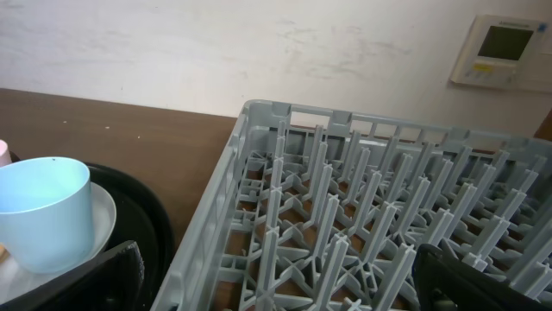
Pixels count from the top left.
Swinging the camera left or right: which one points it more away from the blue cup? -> right
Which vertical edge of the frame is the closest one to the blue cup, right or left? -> left
